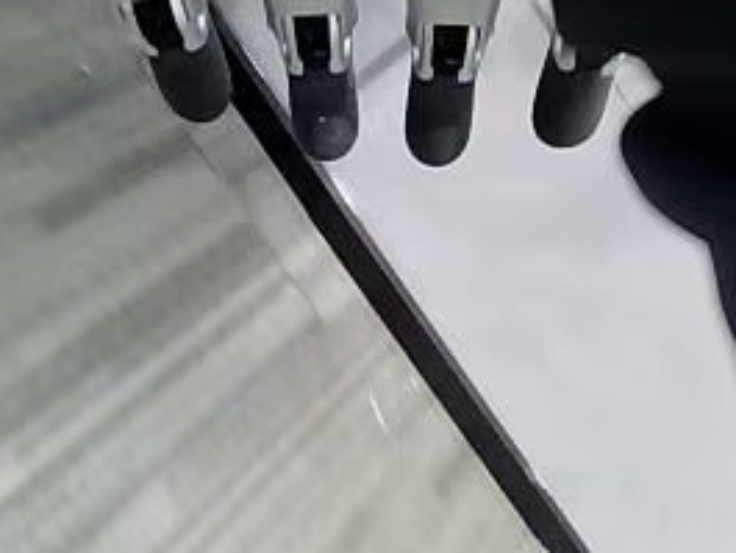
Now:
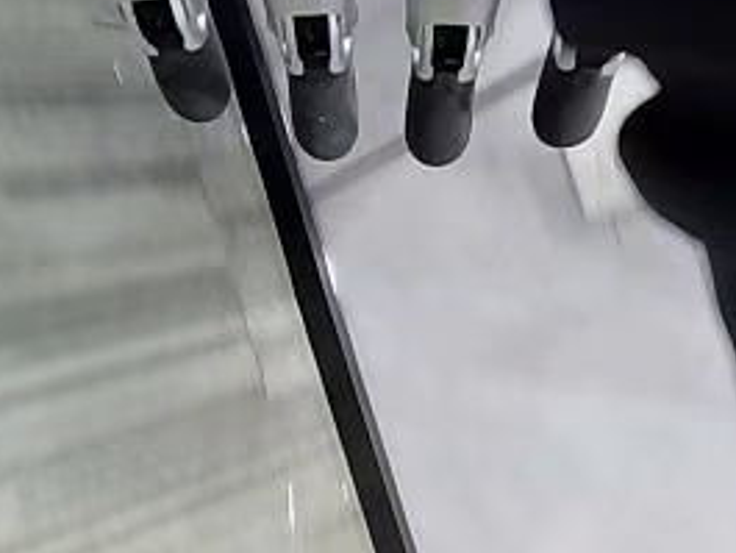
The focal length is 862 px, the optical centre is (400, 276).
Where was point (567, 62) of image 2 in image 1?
on the gripper
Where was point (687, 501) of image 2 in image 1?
hidden
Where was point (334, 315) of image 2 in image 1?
[361, 234]
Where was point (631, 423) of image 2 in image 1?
[671, 266]
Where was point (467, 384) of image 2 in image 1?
[508, 266]
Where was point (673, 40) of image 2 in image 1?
on the gripper
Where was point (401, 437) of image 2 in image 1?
[455, 325]
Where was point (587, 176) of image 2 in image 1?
hidden
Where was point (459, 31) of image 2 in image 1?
on the gripper
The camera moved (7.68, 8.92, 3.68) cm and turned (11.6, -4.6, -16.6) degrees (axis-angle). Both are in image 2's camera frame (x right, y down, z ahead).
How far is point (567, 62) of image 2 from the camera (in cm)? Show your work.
Same point in image 1: it moves with the camera, so can't triangulate
Depth by eye ~ 15.2 cm
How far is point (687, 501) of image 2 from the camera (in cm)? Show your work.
Same point in image 1: hidden, so can't triangulate
Depth by eye ~ 57.7 cm
